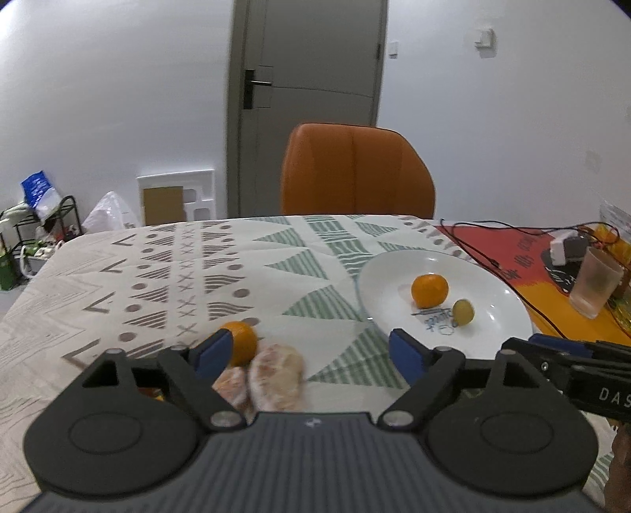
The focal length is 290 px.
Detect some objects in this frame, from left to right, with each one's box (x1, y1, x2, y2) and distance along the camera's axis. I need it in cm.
1. white plastic bag: [83, 191, 140, 233]; 125.1 cm
2. brown cardboard box: [142, 187, 186, 226]; 147.0 cm
3. orange fruit: [220, 321, 258, 367]; 22.7 cm
4. gray door: [239, 0, 386, 217]; 133.1 cm
5. pink brown oval fruit: [249, 344, 304, 411]; 21.6 cm
6. brown leather chair: [281, 124, 435, 219]; 72.1 cm
7. white plate: [357, 250, 533, 359]; 32.3 cm
8. orange fruit: [411, 274, 449, 309]; 29.2 cm
9. small green fruit: [452, 299, 475, 326]; 27.9 cm

